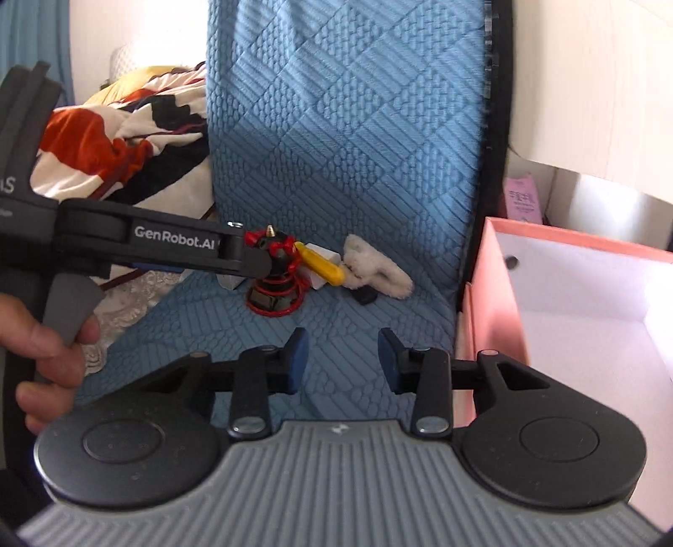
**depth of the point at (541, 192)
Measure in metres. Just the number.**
1.088

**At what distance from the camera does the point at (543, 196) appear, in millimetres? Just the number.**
1094

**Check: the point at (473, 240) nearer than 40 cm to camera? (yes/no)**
Yes.

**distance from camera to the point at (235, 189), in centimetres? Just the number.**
40.6

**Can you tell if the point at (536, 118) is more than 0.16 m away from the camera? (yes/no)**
Yes.

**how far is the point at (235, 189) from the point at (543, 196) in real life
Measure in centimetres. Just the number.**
122.0

